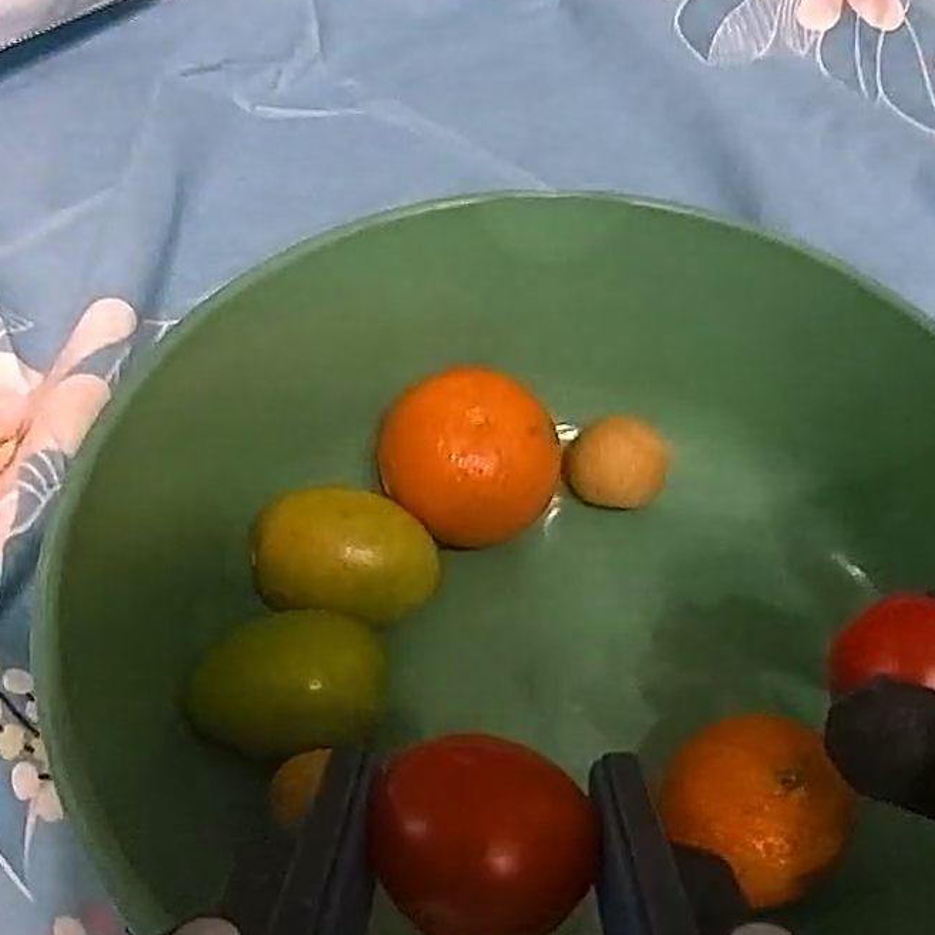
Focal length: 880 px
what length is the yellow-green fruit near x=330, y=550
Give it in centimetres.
4.5 centimetres

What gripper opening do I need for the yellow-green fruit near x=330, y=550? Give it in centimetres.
2.9 centimetres

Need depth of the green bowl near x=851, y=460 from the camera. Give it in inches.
8.5 inches

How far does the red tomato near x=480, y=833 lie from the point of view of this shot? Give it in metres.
0.100 metres

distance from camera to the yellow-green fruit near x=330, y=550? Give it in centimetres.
19.7 centimetres

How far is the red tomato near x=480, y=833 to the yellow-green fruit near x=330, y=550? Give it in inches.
4.3 inches

